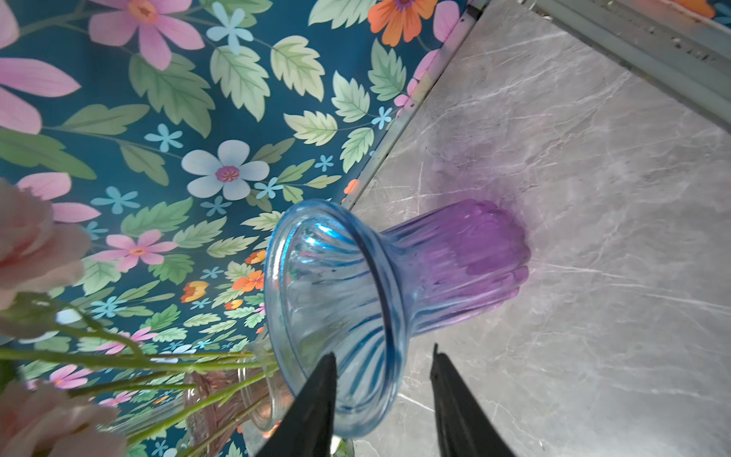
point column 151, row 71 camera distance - 20.1 cm.
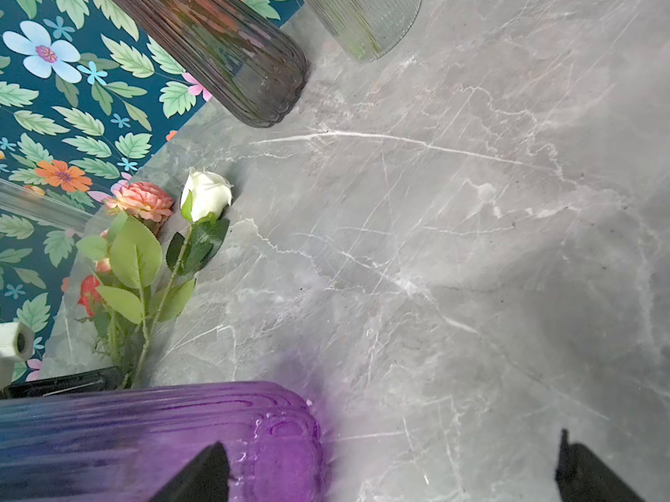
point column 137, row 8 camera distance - 35.6 cm.
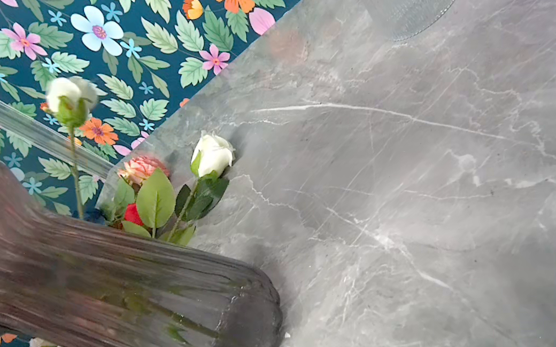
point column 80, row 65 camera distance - 76.0 cm.
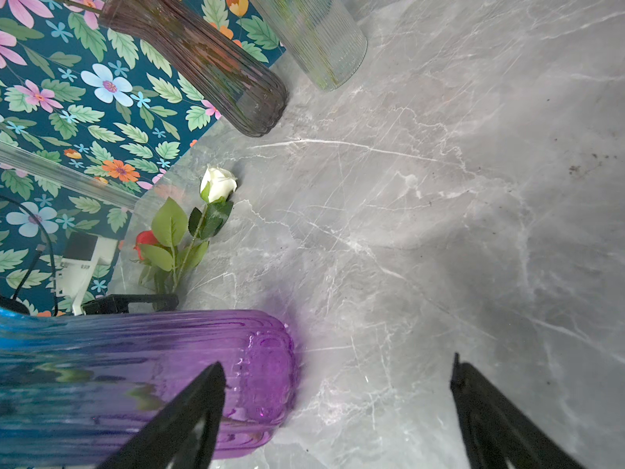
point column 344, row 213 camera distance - 26.2 cm.
